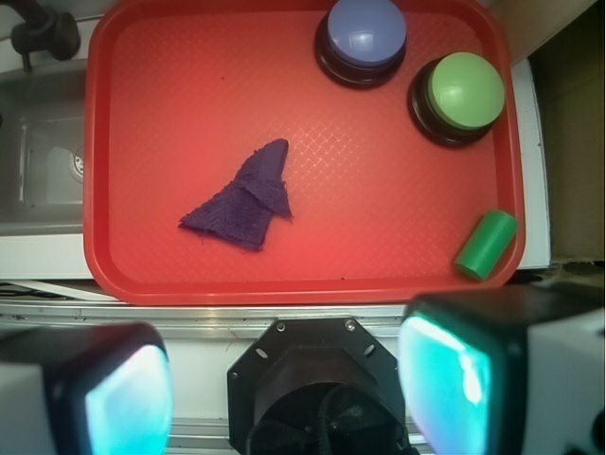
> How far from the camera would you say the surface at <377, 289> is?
28.0 cm.
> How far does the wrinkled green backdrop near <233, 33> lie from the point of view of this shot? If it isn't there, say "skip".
skip
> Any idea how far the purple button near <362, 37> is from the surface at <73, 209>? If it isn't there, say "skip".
31.3 cm.
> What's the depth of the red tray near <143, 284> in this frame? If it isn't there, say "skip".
28.1 cm.
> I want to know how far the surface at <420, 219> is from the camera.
29.5 cm.
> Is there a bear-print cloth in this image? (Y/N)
N.
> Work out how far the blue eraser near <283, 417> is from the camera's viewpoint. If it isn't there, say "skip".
skip
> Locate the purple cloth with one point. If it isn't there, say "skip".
<243, 202>
